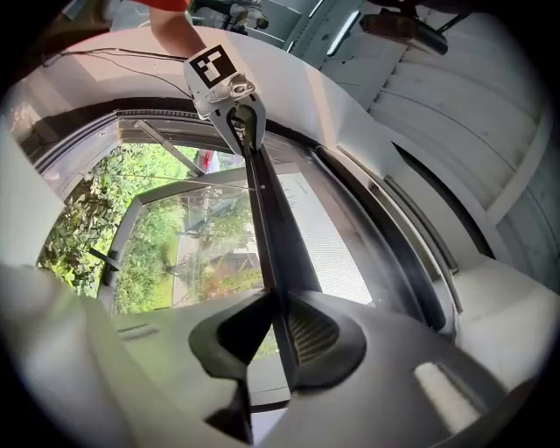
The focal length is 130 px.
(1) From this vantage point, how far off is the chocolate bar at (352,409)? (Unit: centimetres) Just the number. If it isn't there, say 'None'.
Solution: None
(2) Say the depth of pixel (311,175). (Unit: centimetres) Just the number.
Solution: 49.0
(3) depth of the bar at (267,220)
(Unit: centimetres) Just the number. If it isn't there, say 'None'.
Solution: 13.7
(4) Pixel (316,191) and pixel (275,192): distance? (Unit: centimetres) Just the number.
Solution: 35.2
